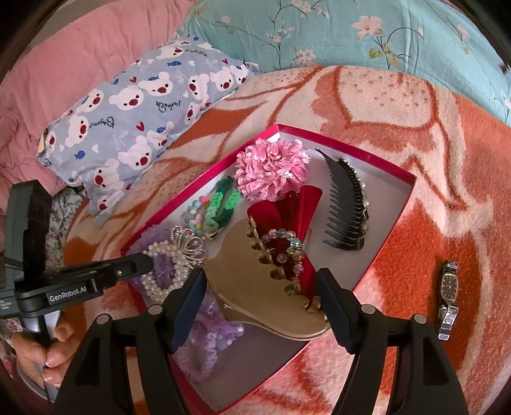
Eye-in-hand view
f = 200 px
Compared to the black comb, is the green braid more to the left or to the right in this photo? Left.
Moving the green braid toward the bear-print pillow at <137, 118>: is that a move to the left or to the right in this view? Left.
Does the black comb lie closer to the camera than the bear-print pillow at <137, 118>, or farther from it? Closer.
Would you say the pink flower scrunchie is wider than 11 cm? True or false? False.
